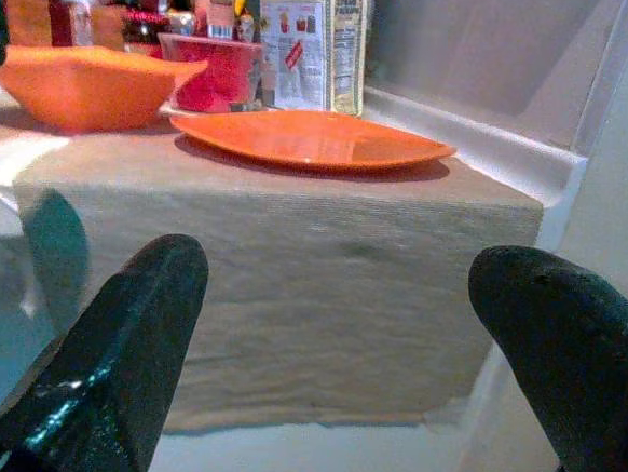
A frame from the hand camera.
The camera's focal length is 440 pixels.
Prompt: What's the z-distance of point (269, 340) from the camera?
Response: 30.8 cm

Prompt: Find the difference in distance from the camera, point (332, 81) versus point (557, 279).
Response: 48.1 cm

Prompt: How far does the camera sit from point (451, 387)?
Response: 35.3 cm

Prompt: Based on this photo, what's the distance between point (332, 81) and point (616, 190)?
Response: 36.4 cm

